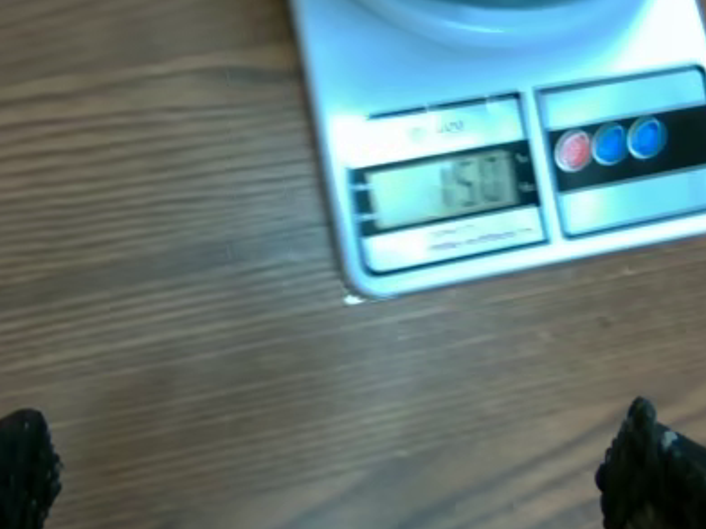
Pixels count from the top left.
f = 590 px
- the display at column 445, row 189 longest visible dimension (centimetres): 5.3
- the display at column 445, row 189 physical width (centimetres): 2.0
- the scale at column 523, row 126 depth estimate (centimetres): 21.1
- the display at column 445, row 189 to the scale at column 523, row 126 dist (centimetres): 3.7
